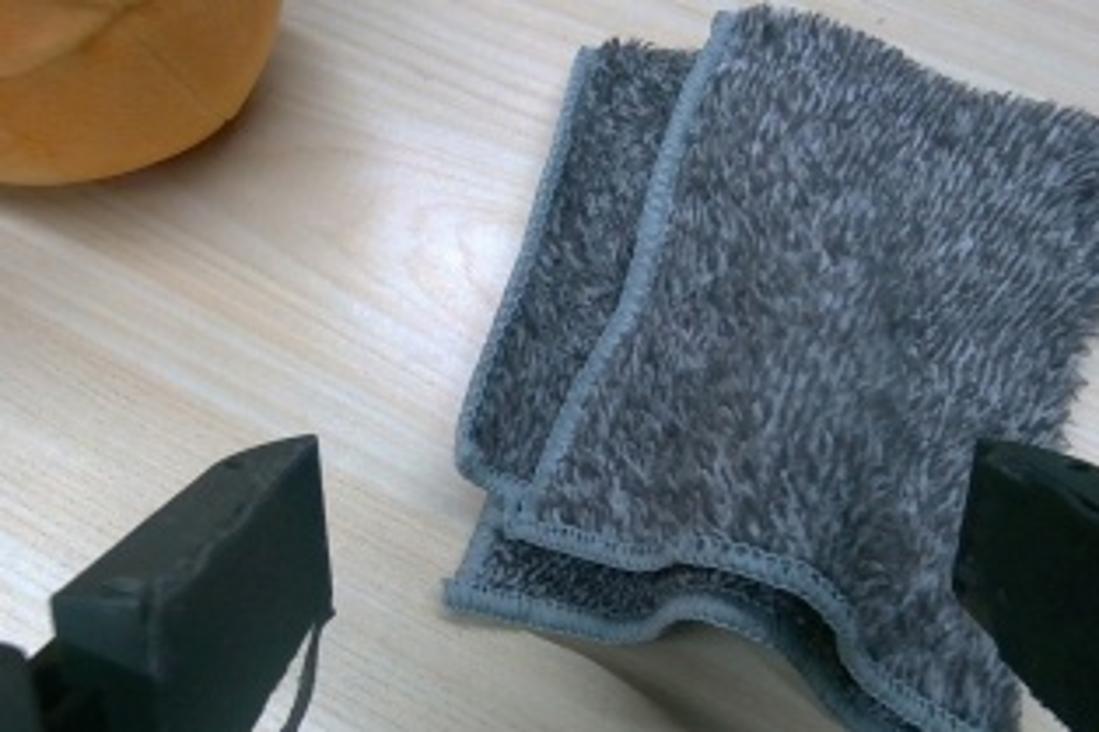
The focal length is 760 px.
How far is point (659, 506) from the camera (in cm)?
14.3
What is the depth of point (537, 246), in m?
0.174
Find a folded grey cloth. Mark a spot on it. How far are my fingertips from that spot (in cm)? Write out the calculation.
Where the fingertips would meet: at (633, 464), depth ≈ 11.2 cm
Folded grey cloth: at (810, 351), depth ≈ 13.9 cm
Ahead = object depth - fingertip depth = 13.9 - 11.2 = 2.7 cm
Right of the fingertips ≈ 3.4 cm
Down from the fingertips ≈ -1.9 cm
Distance = √(ahead² + right² + down²) = √(2.7² + 3.4² + (-1.9)²) = 4.7 cm
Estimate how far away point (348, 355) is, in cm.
18.2
